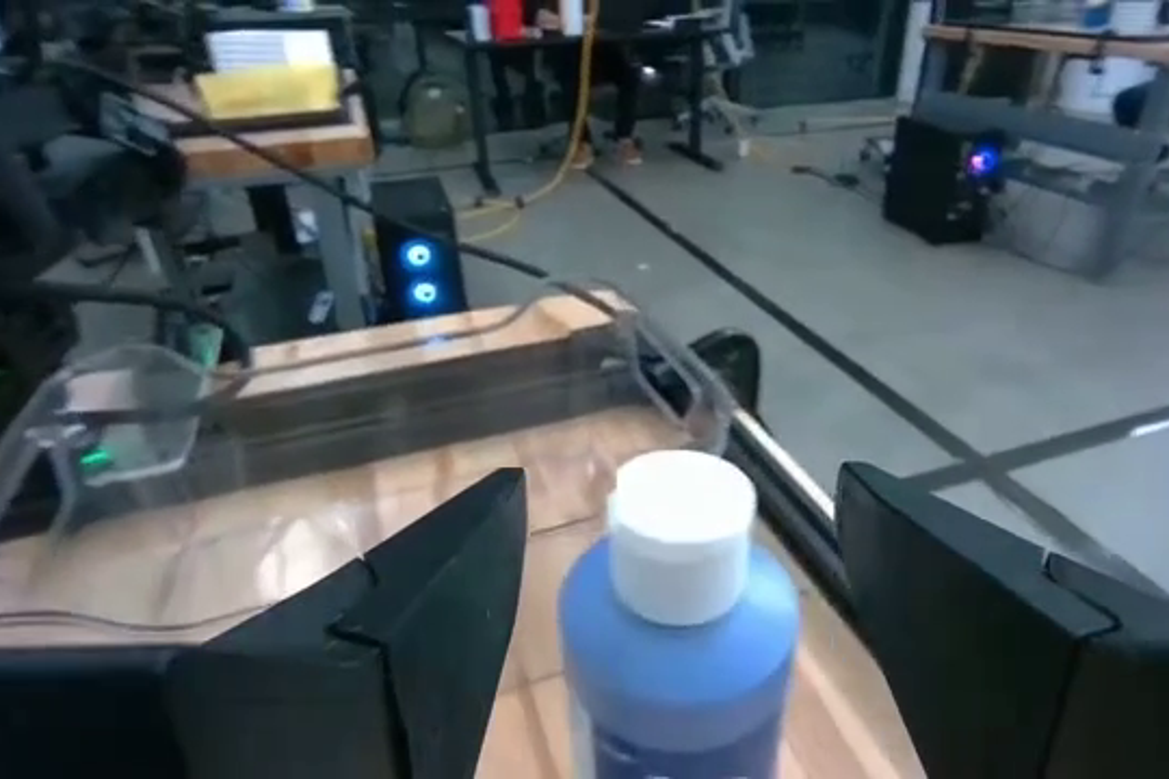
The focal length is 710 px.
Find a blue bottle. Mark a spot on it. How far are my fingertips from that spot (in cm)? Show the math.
Where the fingertips would meet: at (699, 503), depth ~ 10.9 cm
Blue bottle: at (678, 617), depth ~ 13.1 cm
Forward = object depth - fingertip depth = 13.1 - 10.9 = 2.2 cm
Right of the fingertips ~ -0.2 cm
Down from the fingertips ~ 2.5 cm
Distance = sqrt(forward**2 + right**2 + down**2) = sqrt(2.2**2 + (-0.2)**2 + 2.5**2) = 3.3 cm
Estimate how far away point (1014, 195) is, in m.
3.045
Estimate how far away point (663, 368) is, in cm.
45.2
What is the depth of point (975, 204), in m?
2.974
